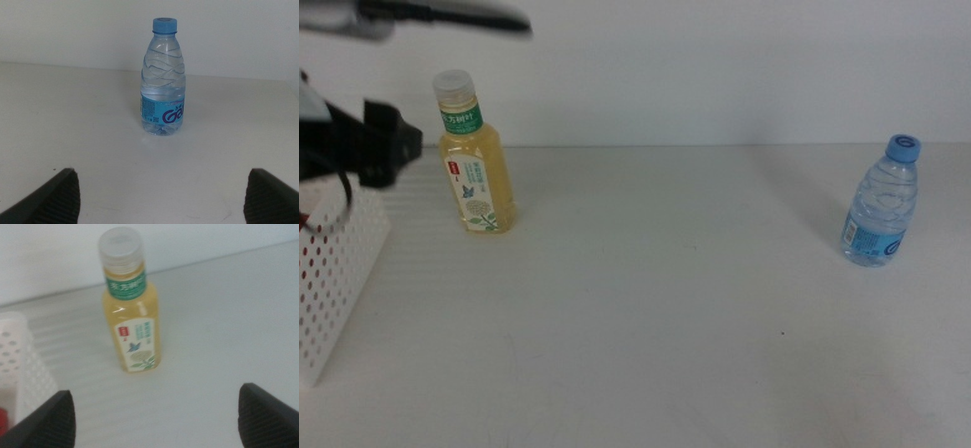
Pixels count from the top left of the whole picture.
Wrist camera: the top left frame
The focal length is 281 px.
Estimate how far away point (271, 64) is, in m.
0.603
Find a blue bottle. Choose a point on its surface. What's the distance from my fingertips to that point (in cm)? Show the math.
Where the fingertips would meet: pixel (165, 186), depth ≈ 11.9 cm
Blue bottle: pixel (164, 78), depth ≈ 37.8 cm
Forward = object depth - fingertip depth = 37.8 - 11.9 = 25.9 cm
Right of the fingertips ≈ 1.3 cm
Down from the fingertips ≈ -7.6 cm
Distance = √(forward² + right² + down²) = √(25.9² + 1.3² + (-7.6)²) = 27.0 cm
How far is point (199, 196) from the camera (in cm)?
32.5
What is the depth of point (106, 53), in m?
0.639
